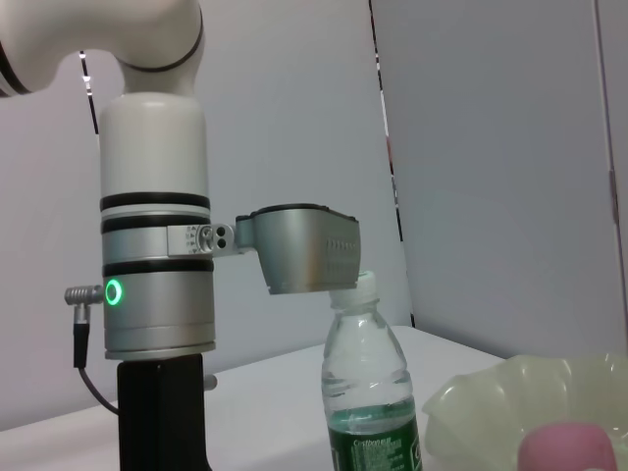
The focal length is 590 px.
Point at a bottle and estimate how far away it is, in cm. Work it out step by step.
Position in the image: (365, 378)
Edge pixels: (322, 381), (407, 369)
Apparent size = √((407 − 322)² + (381 − 369)²) = 86 px
Real size ≈ 5.5 cm
Distance = focal length × real size ÷ apparent size = 590 × 5.5 ÷ 86 = 37.7 cm
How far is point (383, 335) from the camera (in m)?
0.383
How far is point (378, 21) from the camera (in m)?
0.853
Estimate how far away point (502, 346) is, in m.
0.721
